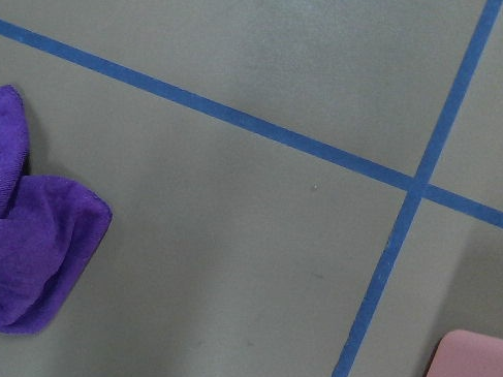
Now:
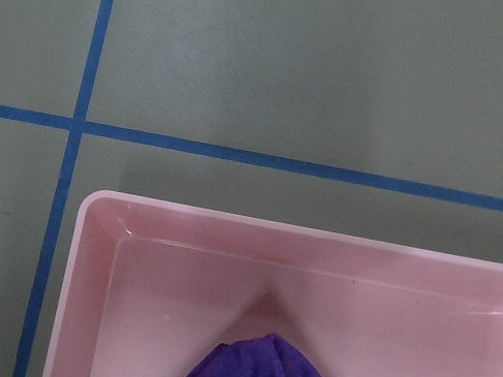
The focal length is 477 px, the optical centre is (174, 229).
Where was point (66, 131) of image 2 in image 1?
[403, 192]
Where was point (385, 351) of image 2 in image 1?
out of view
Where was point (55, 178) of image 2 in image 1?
[381, 245]
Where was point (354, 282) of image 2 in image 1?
out of view
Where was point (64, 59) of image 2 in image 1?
[416, 101]
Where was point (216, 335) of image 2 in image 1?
out of view
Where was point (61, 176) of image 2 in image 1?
[389, 244]
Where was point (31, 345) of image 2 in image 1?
out of view
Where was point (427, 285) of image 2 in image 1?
out of view
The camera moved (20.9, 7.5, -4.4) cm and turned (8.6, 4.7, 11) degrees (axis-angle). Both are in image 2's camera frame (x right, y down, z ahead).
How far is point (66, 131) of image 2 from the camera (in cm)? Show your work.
Same point in image 1: (403, 192)
Lens distortion: small
With the camera's turn undone = (403, 192) rotated by (-8.6, -4.7, -11) degrees = (351, 226)
Shift in x = 351 - 66 = 285 px
Pixels from centre = 351 - 174 = 177 px
Depth = (focal length × move right - pixels from centre × move ahead) / shift = (477 × 20.9 - 177 × (-4.4)) / 285 = (9969.3 - (-778.8)) / 285 = 10748.1 / 285 = 37.7 cm
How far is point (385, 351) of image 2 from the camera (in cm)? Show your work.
Same point in image 1: out of view, so can't triangulate
Depth by eye ≈ 34.9 cm
